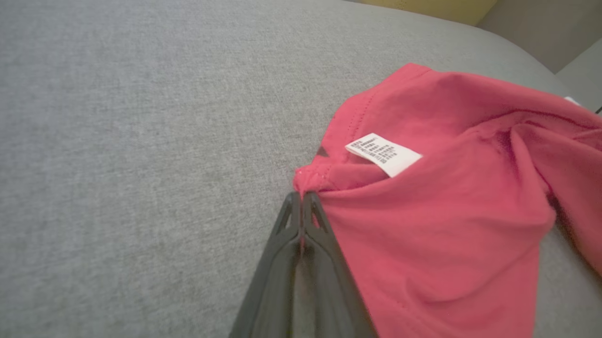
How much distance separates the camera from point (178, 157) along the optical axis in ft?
0.344

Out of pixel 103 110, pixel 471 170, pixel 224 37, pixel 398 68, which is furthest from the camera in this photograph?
pixel 398 68

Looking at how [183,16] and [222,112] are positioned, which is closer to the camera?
[222,112]

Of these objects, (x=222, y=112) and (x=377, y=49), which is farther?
(x=377, y=49)

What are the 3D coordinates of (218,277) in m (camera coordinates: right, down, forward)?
(-0.031, 0.038, 0.087)

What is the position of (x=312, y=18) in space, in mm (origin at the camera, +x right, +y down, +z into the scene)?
(11, -152, 213)

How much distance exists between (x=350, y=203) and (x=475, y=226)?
0.070 meters

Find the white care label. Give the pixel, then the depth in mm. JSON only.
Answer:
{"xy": [383, 153], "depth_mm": 124}

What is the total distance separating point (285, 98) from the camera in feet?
0.464

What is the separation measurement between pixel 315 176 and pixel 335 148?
0.086ft

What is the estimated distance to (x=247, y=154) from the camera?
11.5cm

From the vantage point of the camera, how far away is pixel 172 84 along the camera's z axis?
0.410 feet

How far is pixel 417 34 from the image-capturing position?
10.33 inches

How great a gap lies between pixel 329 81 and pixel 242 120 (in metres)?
0.074

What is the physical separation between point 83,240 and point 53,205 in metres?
0.019

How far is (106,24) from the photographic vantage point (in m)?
0.139

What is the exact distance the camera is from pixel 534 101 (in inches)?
5.24

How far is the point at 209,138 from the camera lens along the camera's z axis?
0.374 ft
